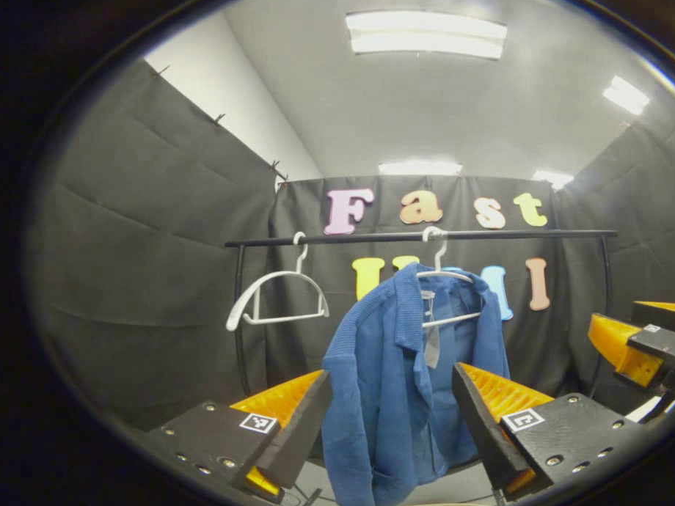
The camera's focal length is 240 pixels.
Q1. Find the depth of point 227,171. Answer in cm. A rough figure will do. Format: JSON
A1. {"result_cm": 117}

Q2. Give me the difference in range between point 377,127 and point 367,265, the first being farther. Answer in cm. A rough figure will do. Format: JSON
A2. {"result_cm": 116}

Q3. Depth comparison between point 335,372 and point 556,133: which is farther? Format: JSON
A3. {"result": "point 556,133"}

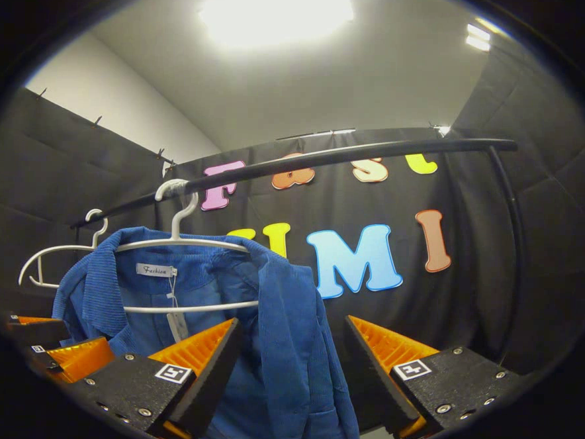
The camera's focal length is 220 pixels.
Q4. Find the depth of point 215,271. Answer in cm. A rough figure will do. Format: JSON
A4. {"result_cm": 27}

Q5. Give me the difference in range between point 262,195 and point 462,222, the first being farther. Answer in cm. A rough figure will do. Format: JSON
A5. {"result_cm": 34}

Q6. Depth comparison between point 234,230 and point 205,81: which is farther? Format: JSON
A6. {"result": "point 205,81"}

